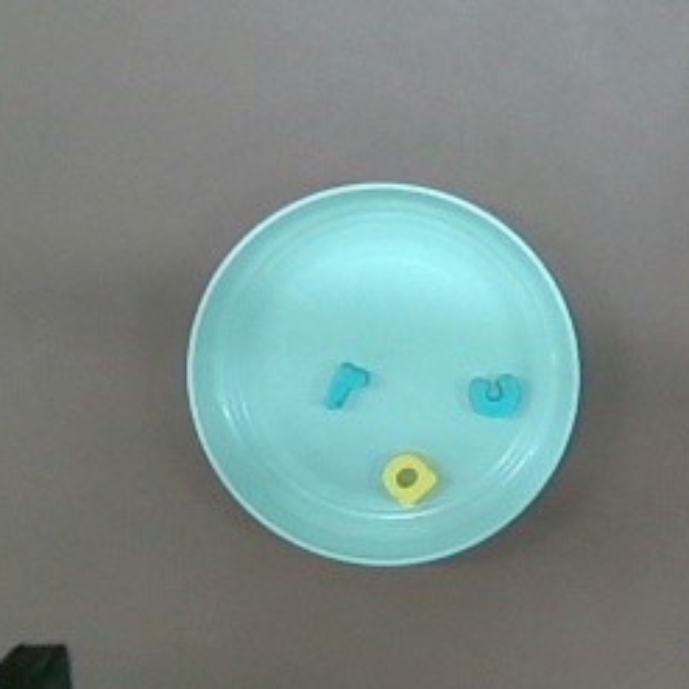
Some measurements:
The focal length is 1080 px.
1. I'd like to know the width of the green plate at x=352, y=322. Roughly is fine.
Approx. 20 centimeters
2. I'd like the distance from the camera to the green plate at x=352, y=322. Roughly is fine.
Approx. 56 centimeters
